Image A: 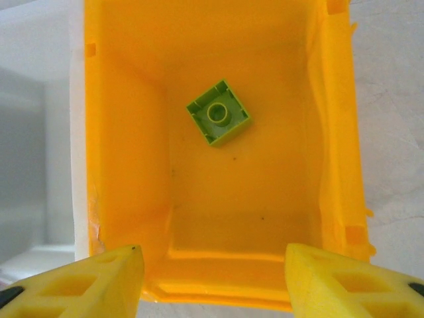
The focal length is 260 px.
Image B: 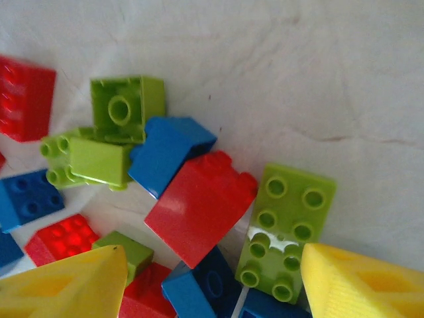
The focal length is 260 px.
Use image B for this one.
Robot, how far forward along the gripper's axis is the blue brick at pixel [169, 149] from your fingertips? 0.032 m
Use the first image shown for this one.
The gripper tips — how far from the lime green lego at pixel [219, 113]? 0.106 m
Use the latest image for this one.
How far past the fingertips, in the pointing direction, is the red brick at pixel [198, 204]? 0.021 m
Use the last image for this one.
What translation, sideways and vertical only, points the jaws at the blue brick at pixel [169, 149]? left by 0.018 m, up by 0.028 m
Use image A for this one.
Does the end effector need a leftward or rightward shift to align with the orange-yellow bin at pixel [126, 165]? left
